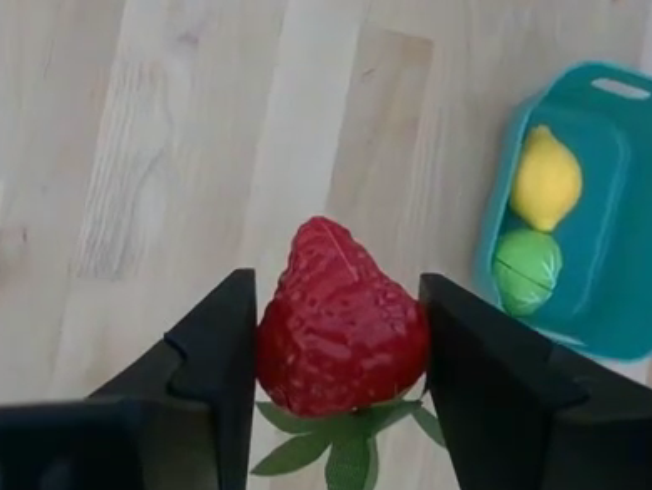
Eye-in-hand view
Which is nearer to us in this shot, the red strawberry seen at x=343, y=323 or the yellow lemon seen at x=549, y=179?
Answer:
the red strawberry
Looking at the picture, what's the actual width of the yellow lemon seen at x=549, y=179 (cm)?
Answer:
3.7 centimetres
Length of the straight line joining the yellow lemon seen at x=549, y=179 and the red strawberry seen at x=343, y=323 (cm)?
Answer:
25.4 centimetres
